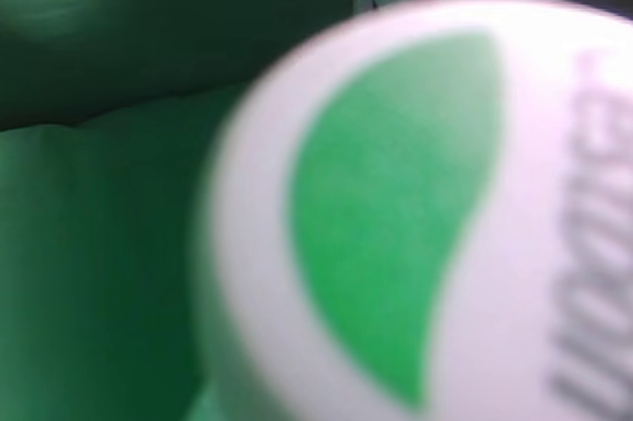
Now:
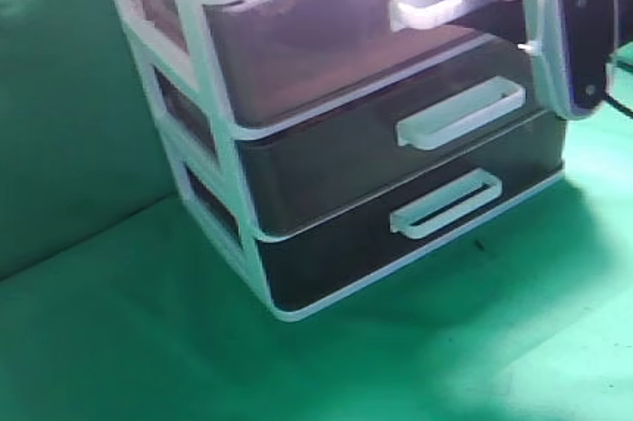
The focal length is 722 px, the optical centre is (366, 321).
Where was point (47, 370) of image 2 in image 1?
[165, 223]
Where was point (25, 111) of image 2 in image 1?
out of view
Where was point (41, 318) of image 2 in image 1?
[170, 161]
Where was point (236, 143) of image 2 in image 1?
out of view
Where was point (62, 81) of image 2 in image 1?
out of view
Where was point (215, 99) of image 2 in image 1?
out of view
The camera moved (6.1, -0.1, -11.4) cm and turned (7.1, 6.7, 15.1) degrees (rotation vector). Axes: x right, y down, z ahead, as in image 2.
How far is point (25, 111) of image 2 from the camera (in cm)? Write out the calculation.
In image 1: out of view, so can't triangulate
Depth by eye ~ 64.7 cm
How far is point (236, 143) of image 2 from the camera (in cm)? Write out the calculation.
In image 1: out of view, so can't triangulate
Depth by eye ~ 51.6 cm
